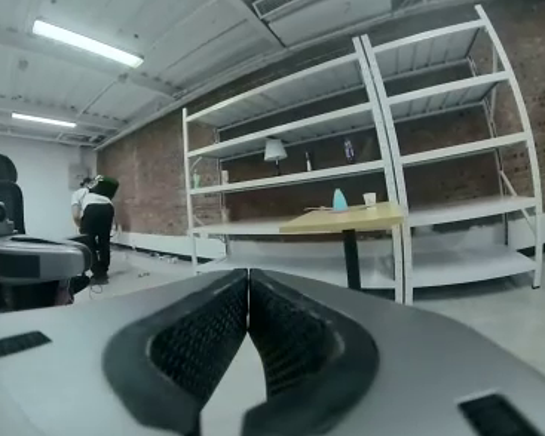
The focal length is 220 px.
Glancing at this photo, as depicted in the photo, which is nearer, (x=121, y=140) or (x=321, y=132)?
(x=321, y=132)

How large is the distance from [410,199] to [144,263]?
3.58m

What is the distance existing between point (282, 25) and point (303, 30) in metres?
0.25

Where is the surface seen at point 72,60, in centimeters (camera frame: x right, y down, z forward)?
(-241.2, -174.2, 161.9)

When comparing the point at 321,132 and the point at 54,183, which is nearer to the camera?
the point at 321,132

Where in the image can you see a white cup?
[370,200]

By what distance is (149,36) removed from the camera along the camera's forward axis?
69.33 inches

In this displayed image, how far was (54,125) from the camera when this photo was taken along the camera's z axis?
3.21 metres

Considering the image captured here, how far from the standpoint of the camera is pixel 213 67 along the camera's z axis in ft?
8.83

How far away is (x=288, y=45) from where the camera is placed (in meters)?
2.02

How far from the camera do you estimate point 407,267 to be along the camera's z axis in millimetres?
1468

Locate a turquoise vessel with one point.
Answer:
[339,200]

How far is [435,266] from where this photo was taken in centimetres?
160.6

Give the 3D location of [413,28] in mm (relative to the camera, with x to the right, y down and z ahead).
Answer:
(1503, -1779, 1560)

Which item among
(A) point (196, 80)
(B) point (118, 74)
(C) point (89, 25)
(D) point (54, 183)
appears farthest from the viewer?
(D) point (54, 183)

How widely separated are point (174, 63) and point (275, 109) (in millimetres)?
1653

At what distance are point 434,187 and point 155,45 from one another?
3.35m

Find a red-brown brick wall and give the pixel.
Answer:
(539, 60)

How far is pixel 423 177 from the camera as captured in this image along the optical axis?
1855 millimetres

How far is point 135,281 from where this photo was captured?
2451 millimetres
